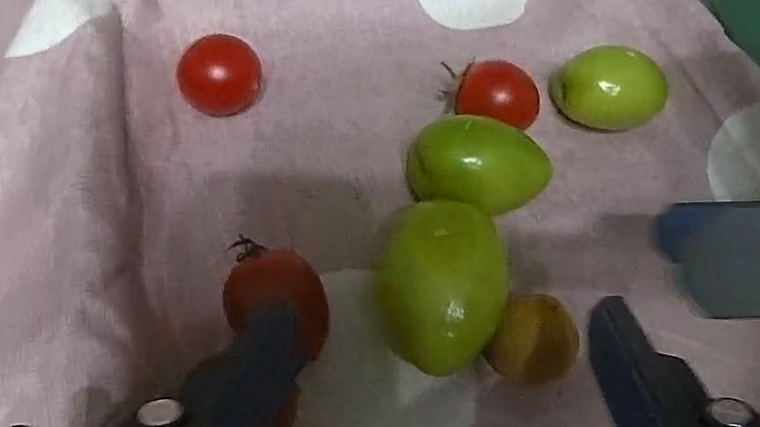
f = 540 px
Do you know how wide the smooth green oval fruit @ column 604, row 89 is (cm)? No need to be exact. That'd be about 3 cm.
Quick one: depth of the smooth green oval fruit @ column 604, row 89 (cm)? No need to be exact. I'd say 20 cm.
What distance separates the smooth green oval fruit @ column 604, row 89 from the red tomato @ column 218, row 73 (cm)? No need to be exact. ~14 cm
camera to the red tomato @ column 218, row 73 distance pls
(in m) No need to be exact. That's 0.17 m.
